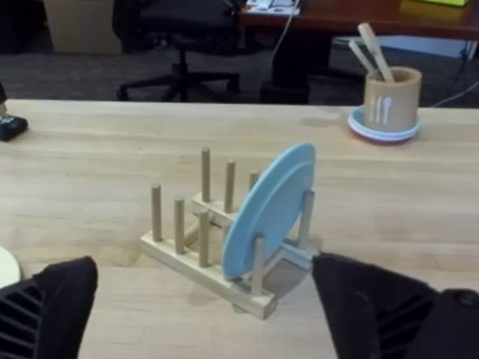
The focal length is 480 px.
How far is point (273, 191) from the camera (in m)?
0.311
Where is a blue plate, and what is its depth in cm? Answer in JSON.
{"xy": [270, 209], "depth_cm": 32.0}
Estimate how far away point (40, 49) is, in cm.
332.5
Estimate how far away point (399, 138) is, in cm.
54.4
